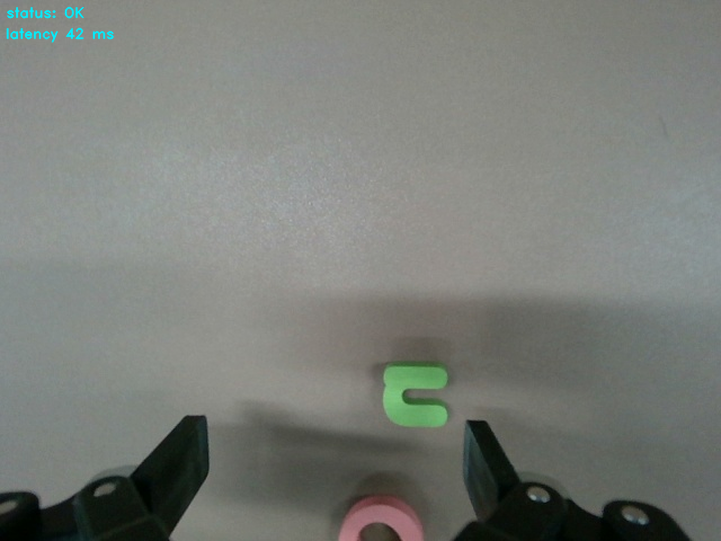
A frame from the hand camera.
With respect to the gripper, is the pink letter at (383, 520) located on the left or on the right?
right
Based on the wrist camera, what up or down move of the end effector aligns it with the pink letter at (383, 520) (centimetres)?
down 3.2 centimeters
